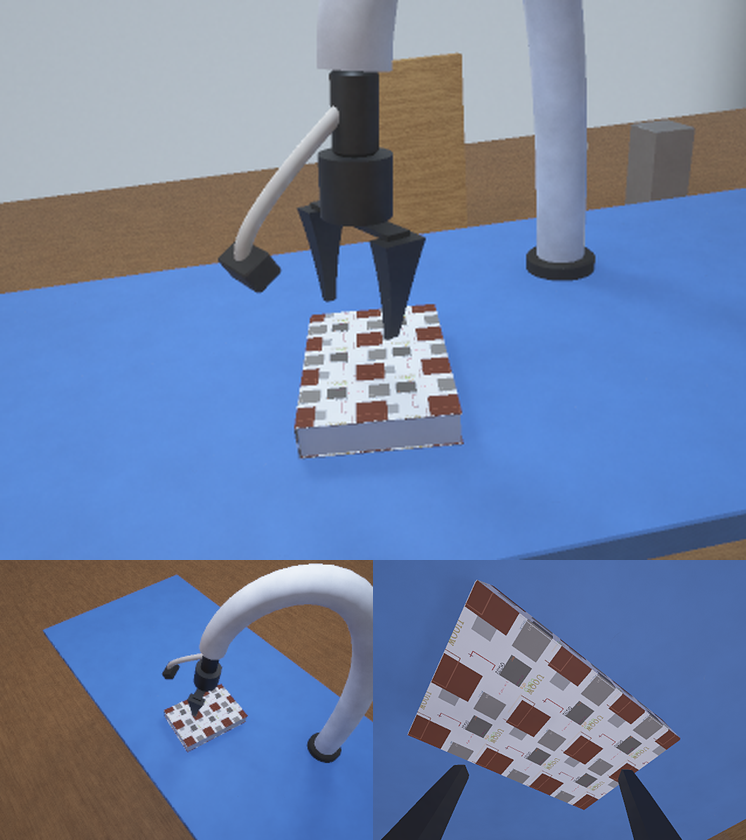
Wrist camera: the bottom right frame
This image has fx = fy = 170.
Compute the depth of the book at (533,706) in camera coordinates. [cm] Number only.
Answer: 14.3
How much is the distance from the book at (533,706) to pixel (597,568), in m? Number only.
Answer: 0.115
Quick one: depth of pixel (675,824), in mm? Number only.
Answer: 306
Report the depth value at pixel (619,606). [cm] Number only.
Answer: 13.9
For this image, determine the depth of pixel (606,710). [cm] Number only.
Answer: 14.7
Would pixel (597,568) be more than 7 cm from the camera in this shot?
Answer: yes
